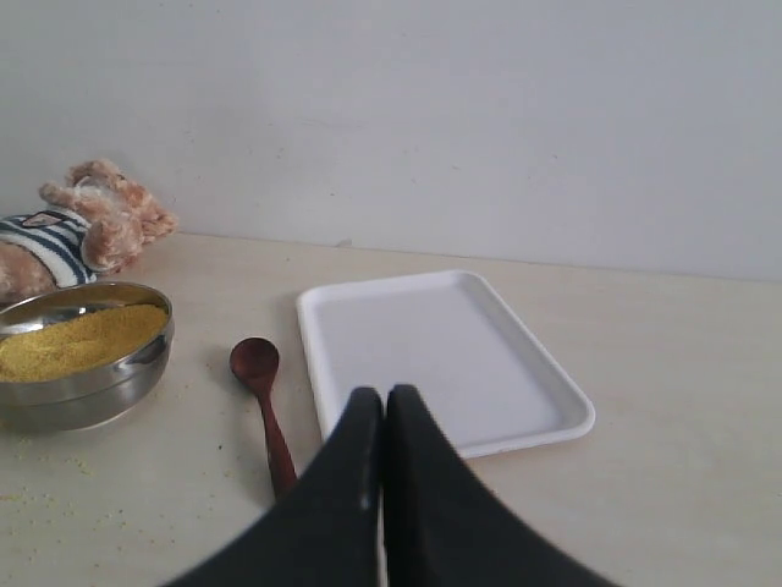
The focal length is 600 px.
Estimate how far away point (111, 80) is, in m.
0.705
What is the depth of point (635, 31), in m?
0.562
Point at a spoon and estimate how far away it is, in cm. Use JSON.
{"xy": [253, 357], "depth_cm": 50.4}
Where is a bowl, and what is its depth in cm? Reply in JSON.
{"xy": [88, 398], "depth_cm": 40.6}
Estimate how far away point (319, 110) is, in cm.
66.7
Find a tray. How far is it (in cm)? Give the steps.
Location: (438, 333)
Edges: (312, 381), (547, 353)
Apparent span = sqrt((547 - 312)**2 + (381 - 353)**2) = 237 px
Actual span ~ 20.0 cm
Distance = focal length * actual span / apparent span = 600 * 20.0 / 237 = 50.6 cm
